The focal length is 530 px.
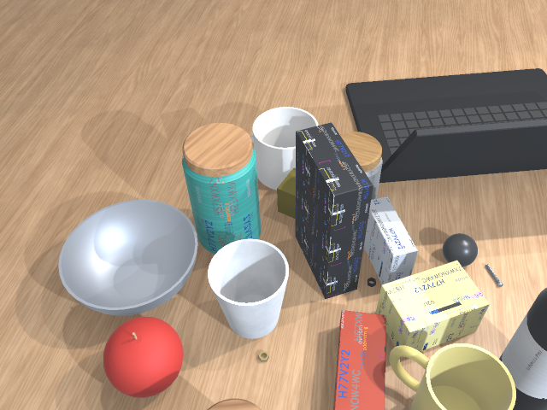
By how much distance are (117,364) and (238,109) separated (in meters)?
0.480

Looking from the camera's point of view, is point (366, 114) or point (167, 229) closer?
point (167, 229)

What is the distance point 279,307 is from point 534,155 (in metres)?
0.374

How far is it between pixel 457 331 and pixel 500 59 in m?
0.571

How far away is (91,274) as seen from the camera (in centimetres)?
62.9

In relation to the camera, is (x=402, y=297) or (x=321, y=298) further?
(x=321, y=298)

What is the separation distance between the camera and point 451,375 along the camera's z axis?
0.522 m

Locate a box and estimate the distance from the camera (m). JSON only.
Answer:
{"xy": [388, 243], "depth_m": 0.581}

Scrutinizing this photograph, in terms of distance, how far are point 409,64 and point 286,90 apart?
225mm

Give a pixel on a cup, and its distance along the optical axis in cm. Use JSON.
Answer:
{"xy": [249, 283], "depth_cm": 60.6}

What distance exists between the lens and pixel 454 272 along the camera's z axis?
0.568m

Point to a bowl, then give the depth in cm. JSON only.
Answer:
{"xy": [129, 257], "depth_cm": 66.0}

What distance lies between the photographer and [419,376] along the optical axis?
21.71 inches

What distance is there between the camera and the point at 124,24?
3.469 ft

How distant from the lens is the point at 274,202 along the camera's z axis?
2.368ft

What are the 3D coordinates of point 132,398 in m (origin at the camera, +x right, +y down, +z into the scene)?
(-0.145, 0.198, 0.544)

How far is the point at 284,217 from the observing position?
0.703m

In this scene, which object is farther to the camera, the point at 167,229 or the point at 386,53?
the point at 386,53

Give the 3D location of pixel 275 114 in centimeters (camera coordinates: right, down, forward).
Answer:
(0.3, -12.5, 74.0)

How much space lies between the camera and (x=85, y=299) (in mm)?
587
